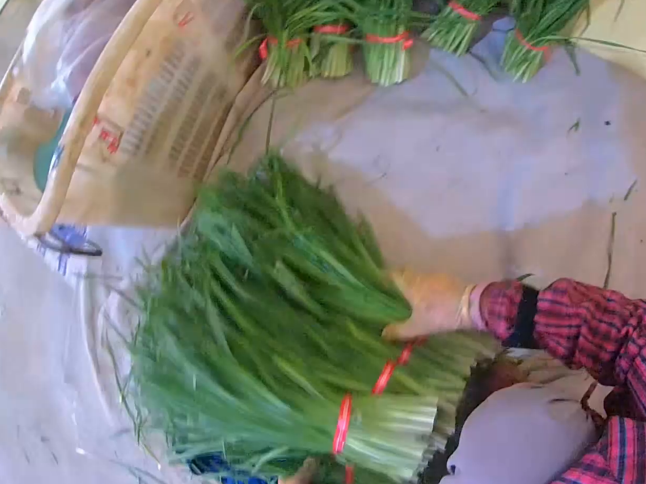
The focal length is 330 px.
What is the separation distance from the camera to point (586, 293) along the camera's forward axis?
25.6 cm

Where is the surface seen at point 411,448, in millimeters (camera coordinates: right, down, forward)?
(79, 210, 269)

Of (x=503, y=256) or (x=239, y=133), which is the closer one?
(x=503, y=256)

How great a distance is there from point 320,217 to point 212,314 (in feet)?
0.72

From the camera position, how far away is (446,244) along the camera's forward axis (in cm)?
50.4

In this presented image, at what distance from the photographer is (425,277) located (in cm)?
39.8

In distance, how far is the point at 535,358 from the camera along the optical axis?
0.45 meters

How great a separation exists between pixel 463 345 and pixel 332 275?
202mm

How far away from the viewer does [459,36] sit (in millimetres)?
469

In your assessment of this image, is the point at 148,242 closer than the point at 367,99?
Yes

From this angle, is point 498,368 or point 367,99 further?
point 367,99

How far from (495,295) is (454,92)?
38.2 cm

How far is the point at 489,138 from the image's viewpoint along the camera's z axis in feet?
1.62

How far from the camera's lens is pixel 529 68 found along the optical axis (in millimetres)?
445

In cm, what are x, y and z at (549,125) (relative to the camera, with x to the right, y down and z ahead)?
(41.4, -21.0, 46.3)

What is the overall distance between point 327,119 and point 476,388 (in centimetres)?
54.8

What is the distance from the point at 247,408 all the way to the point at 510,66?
0.69 m

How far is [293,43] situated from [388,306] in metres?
0.44

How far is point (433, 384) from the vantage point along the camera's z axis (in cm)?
35.1

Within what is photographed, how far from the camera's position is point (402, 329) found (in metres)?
0.39

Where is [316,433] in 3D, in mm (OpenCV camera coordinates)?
(-13, 202, 301)
